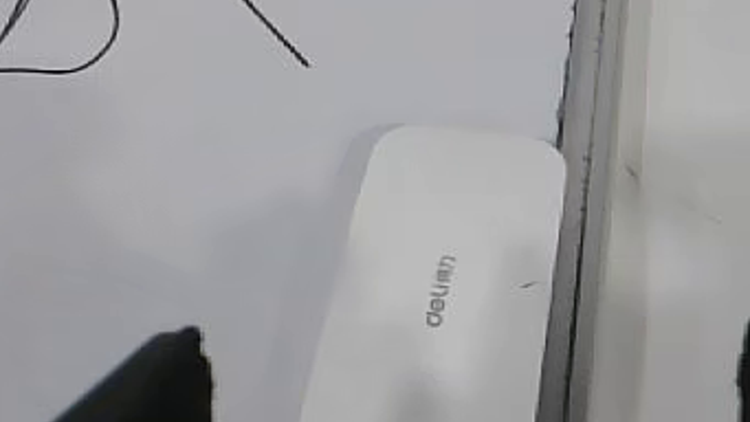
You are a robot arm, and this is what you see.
aligned with the eraser near (x=432, y=343) within 1.8 inches?
No
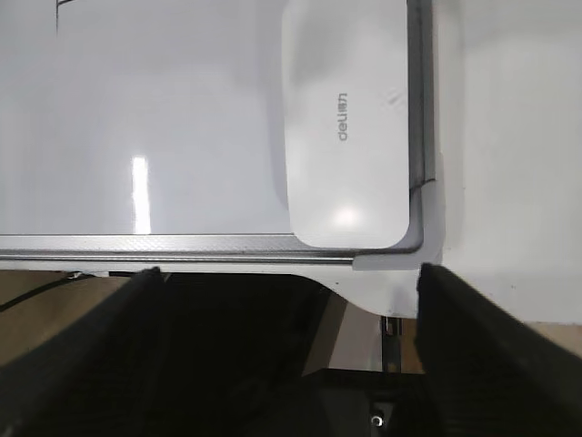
aligned with the white rounded oblong plastic eraser near (x=346, y=123) within 0.79 inches?
No
